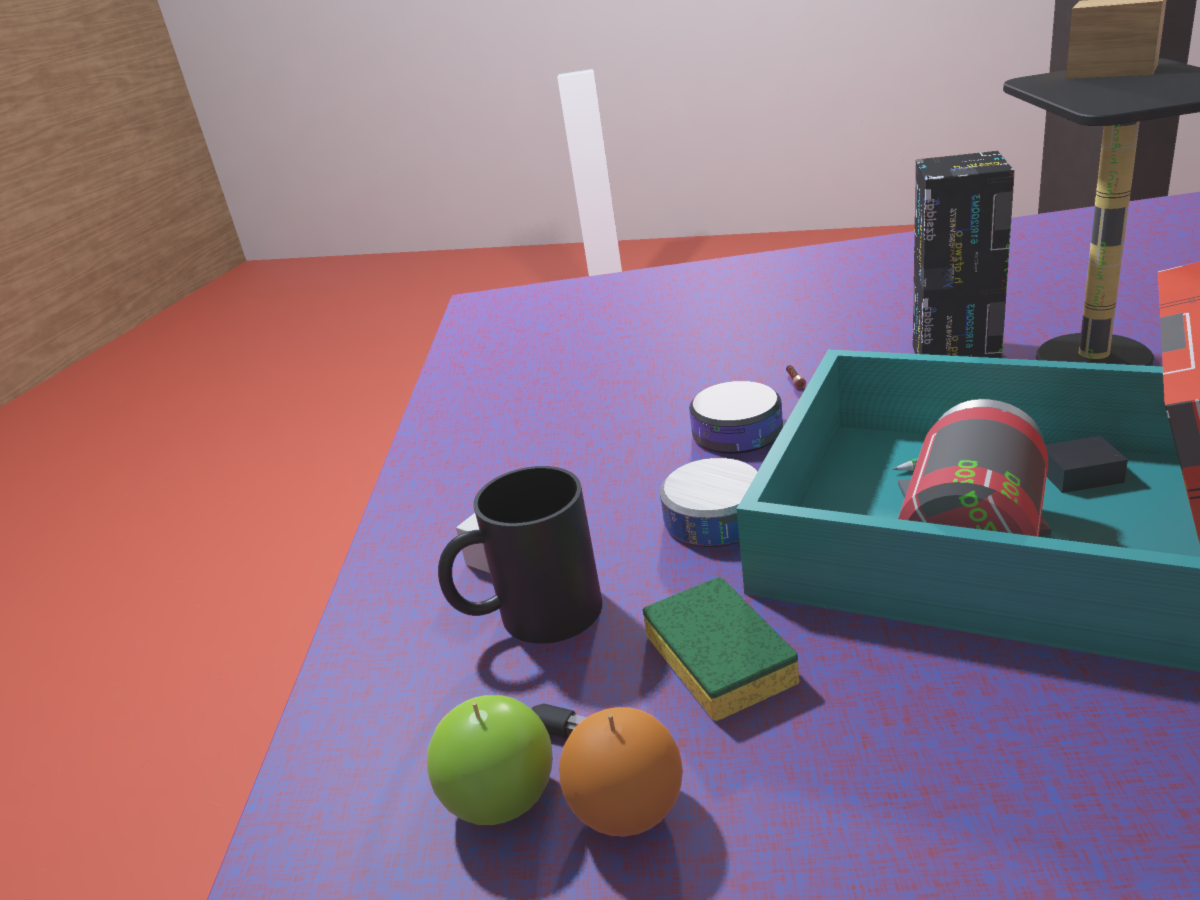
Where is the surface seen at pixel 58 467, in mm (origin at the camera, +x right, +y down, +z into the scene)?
(-1784, 58, 3130)

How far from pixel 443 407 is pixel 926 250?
1.699ft

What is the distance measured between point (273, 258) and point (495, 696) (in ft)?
15.92

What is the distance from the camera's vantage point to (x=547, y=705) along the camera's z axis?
0.60 meters

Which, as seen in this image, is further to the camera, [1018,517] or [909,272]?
[909,272]

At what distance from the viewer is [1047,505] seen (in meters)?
0.72

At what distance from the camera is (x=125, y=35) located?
13.891 ft

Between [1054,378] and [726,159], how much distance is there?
349.7 cm

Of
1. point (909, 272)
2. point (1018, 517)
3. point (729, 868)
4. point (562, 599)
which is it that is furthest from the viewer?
point (909, 272)

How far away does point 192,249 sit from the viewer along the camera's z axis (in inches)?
183.00

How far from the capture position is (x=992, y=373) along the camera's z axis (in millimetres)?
785

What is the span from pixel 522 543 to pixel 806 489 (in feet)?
0.88

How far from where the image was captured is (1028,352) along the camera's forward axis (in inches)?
37.42

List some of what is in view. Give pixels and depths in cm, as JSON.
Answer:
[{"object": "block", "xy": [1085, 464], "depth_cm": 72.7}, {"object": "can", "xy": [705, 501], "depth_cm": 73.9}]

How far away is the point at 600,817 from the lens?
1.632 ft

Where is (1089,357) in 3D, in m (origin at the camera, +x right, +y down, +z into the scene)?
(0.466, -0.088, 0.904)

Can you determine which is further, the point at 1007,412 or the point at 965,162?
the point at 965,162

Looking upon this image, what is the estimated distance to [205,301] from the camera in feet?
14.75
